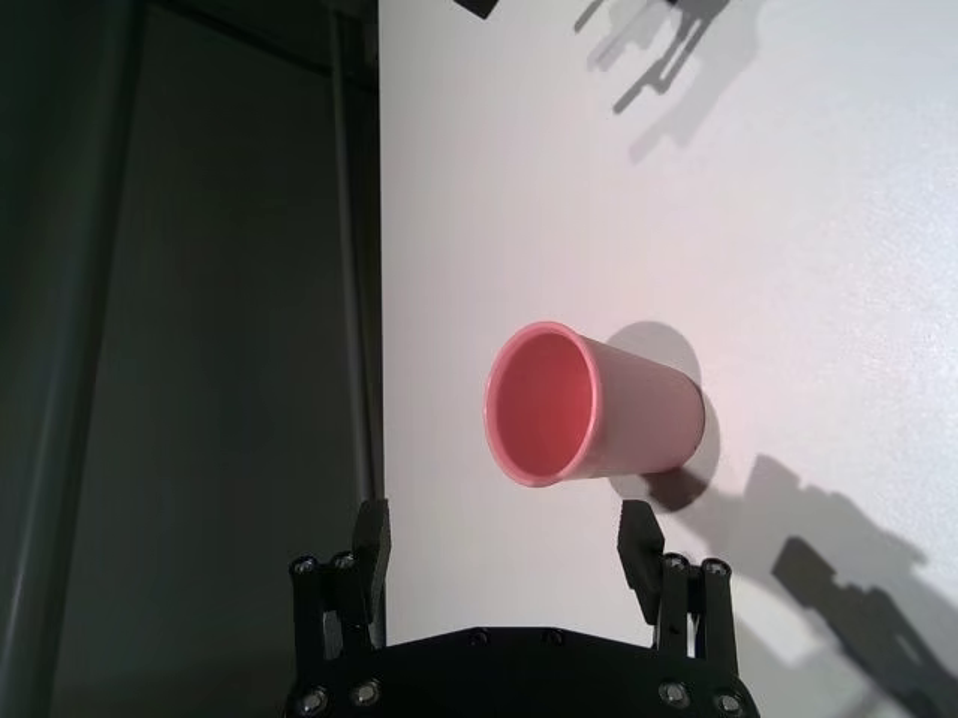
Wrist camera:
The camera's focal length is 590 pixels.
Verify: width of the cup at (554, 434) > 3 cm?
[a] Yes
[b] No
[a]
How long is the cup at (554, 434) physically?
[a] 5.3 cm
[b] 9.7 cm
[b]
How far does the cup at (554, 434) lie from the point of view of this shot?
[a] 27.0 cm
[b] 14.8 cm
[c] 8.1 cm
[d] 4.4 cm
[a]
